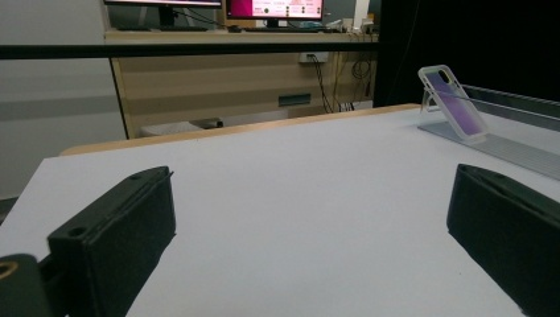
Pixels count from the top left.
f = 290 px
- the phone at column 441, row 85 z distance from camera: 0.497 meters
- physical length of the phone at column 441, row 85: 0.157 meters
